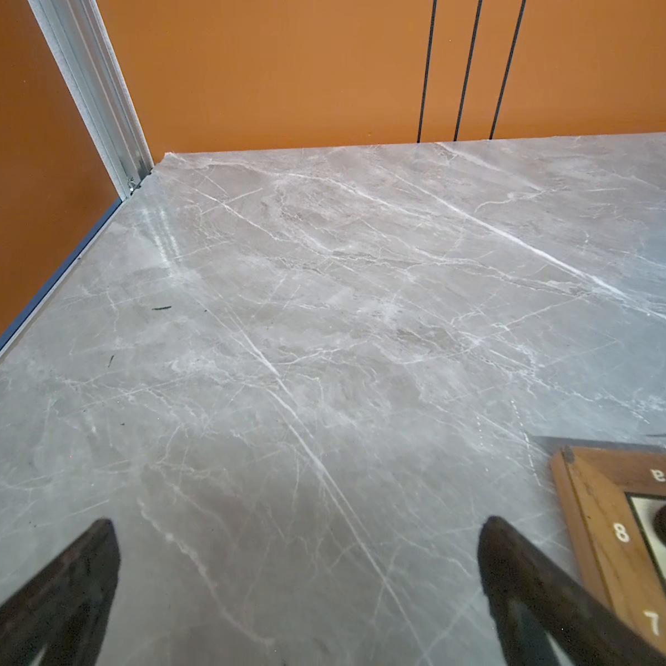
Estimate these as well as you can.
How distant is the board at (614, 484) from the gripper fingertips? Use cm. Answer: 13.7 cm.
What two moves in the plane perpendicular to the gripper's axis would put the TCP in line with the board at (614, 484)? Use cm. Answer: Right by 12.6 cm / down by 3.1 cm.
